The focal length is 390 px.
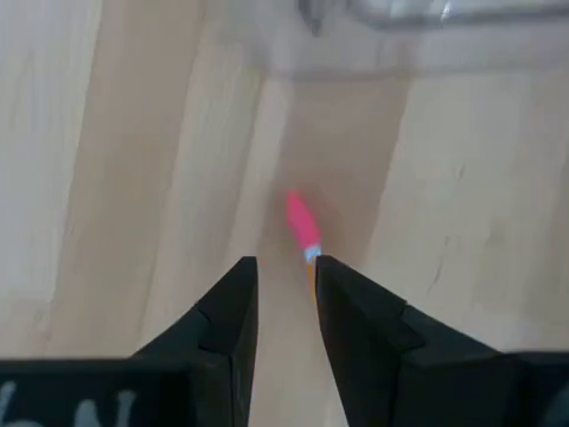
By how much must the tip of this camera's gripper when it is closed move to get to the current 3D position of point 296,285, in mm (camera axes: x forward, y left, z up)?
(69, -4, -15)

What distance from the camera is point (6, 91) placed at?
0.586ft

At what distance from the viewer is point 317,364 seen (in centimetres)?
18.1

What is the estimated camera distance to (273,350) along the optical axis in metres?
0.18

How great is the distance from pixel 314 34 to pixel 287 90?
2.7cm

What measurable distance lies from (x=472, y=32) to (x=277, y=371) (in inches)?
6.76

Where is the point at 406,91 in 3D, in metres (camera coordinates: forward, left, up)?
(0.170, -0.052, 0.052)

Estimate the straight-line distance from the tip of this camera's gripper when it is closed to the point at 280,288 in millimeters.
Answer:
71

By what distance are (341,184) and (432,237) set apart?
45 mm

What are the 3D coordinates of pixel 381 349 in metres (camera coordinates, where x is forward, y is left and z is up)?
(0.069, -0.017, -0.024)

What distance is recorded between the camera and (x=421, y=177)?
172 mm

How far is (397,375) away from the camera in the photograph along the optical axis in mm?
64

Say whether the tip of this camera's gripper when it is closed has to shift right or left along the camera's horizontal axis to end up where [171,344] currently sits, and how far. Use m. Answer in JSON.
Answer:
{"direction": "left", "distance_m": 0.019}

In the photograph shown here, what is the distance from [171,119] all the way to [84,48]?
0.06m

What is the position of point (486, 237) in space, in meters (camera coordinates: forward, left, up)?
(0.173, -0.086, -0.010)

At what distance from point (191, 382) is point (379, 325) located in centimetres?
4.3

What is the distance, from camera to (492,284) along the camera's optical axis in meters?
0.17

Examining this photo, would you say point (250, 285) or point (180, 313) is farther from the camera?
point (180, 313)

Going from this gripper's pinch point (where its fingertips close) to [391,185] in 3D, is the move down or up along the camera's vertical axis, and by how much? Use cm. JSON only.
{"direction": "up", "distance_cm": 3.0}

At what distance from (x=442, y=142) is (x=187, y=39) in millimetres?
122

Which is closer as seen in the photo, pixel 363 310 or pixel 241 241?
pixel 363 310

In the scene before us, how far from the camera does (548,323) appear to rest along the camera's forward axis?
0.570 ft

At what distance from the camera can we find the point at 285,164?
6.88 inches

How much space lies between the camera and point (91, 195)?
0.18 meters

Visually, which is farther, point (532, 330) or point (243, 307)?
point (532, 330)
